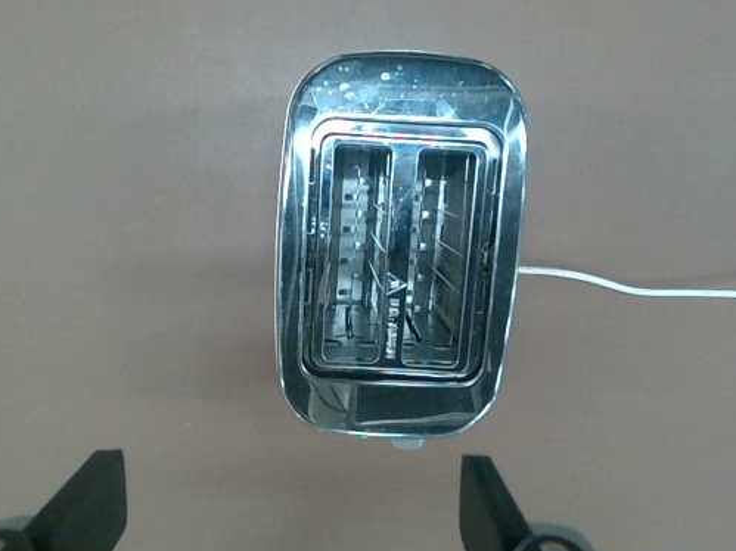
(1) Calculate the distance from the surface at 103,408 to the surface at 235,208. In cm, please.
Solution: Roughly 24.3 centimetres
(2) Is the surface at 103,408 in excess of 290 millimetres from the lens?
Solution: Yep
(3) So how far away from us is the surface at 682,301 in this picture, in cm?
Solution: Roughly 57.3 centimetres
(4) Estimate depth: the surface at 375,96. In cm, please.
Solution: Roughly 34.3 centimetres
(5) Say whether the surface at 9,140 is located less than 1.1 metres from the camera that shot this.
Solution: Yep
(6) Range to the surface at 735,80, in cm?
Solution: Roughly 53.5 centimetres
